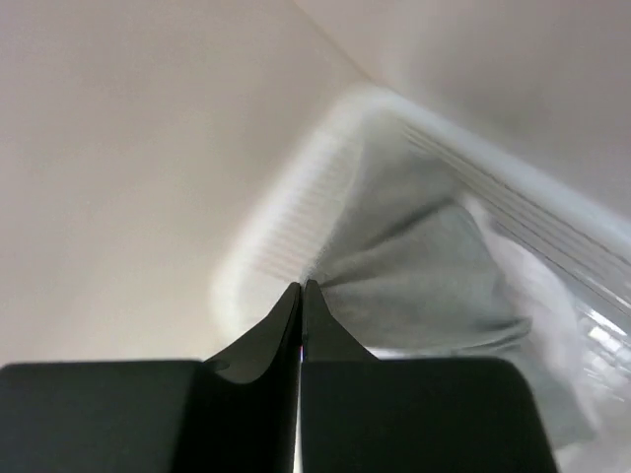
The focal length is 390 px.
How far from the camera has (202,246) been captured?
14.35 inches

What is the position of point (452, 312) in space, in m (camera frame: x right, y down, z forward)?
(0.105, 0.057, 0.302)

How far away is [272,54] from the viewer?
0.942ft

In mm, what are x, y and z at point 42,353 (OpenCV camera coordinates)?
(-247, 102, 345)

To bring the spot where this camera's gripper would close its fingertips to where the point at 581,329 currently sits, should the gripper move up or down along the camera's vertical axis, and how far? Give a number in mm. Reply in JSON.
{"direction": "down", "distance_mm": 45}

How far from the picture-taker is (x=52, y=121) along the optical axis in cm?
24.1

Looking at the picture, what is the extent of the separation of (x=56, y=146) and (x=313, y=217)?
0.216 meters

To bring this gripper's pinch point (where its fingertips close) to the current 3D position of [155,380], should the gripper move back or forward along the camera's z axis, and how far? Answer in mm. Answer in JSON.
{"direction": "back", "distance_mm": 116}

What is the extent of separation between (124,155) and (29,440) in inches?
11.12

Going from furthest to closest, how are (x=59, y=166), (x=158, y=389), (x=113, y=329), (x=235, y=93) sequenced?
1. (x=113, y=329)
2. (x=235, y=93)
3. (x=59, y=166)
4. (x=158, y=389)

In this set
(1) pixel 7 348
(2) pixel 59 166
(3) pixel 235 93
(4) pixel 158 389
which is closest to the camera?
(4) pixel 158 389

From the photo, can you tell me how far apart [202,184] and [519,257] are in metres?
0.258

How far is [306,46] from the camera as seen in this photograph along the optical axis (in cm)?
29.7

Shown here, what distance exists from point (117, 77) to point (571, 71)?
24.8cm

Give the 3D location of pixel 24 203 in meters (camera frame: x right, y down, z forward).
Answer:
(-0.200, -0.025, 0.261)

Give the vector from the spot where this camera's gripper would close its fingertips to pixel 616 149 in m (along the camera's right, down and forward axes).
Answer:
(0.132, -0.058, 0.013)

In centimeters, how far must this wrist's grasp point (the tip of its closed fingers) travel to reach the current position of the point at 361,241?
19.5

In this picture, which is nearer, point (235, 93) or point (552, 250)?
point (552, 250)

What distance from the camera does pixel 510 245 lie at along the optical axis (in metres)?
0.296

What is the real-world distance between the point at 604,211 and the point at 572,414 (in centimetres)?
15.0

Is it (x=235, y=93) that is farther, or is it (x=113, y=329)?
(x=113, y=329)

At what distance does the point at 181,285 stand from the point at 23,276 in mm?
128

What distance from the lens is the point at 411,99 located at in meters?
0.309

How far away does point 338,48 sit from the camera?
12.15 inches

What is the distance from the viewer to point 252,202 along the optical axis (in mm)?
364

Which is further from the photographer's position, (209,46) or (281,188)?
(281,188)

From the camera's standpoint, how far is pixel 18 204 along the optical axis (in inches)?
10.22
